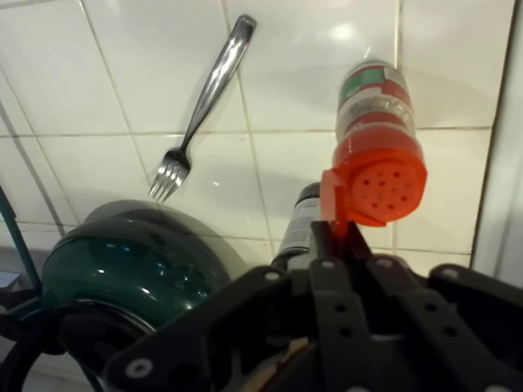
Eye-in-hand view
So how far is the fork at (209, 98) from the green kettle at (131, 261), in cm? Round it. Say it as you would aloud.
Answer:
Sixteen centimetres.
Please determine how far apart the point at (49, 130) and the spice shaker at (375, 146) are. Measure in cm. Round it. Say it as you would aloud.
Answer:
Thirty-three centimetres.
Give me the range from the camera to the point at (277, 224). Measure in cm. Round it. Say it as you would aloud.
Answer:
Thirty-six centimetres.
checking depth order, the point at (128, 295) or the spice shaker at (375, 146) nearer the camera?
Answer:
The spice shaker at (375, 146).
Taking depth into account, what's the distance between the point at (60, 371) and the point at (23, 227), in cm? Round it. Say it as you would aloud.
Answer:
Thirty-eight centimetres.
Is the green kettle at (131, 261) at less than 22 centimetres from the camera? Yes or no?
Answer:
No.
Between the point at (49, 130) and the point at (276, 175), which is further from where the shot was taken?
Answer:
The point at (49, 130).
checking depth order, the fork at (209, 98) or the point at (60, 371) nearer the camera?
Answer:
The fork at (209, 98).
